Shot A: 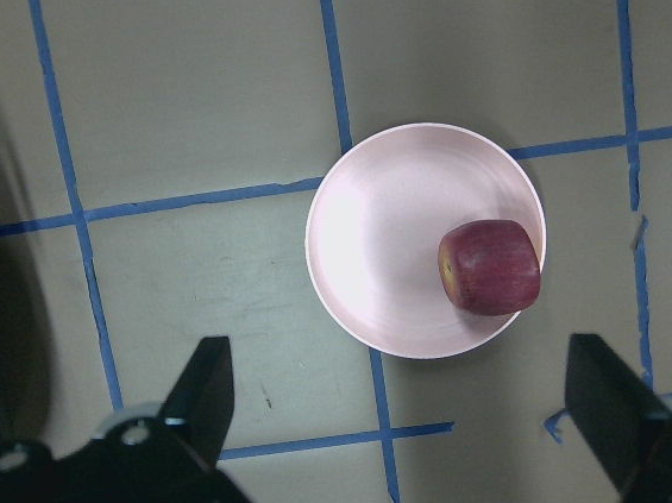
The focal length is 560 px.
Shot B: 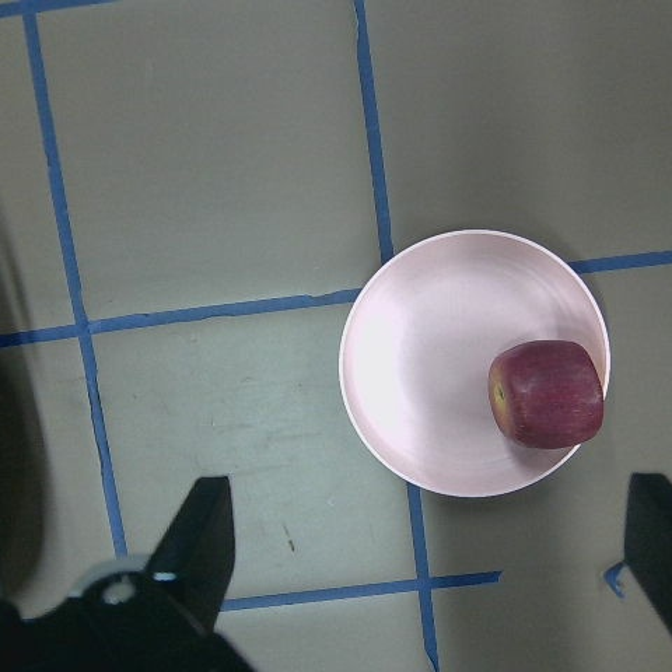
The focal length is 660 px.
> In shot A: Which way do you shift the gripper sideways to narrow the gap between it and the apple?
Right.
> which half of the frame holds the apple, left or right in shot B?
Right.
